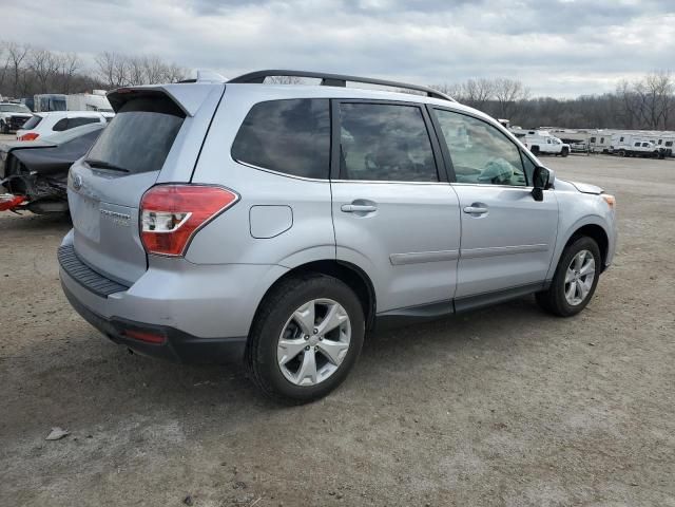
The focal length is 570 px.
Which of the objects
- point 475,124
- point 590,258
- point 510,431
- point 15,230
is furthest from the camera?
point 15,230

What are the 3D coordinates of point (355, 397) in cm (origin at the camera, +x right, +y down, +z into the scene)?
(11, 88, 349)

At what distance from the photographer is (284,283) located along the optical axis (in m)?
3.10

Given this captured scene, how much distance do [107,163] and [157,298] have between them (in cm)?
107

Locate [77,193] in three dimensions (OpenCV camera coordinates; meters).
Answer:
(-1.60, -0.37, 3.51)

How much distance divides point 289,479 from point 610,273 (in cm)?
544

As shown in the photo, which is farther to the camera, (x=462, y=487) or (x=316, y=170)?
(x=316, y=170)

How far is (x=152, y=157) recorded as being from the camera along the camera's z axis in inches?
119

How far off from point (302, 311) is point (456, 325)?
206 centimetres

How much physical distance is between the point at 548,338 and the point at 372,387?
1.76 meters

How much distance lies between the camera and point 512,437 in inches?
122

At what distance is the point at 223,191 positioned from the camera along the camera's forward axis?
9.24 feet

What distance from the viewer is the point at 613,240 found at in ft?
17.3

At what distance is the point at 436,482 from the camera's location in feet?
8.87

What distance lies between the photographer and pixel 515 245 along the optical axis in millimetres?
4266

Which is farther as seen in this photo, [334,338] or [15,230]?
[15,230]

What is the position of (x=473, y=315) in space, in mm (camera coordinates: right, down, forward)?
(1210, 551, 5078)

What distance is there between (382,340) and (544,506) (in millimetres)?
2007

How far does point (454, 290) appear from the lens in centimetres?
396

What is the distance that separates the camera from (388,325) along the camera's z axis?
3648 mm

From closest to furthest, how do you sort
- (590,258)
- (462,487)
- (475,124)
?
(462,487) → (475,124) → (590,258)

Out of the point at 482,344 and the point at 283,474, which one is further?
the point at 482,344

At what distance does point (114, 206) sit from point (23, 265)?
12.9ft
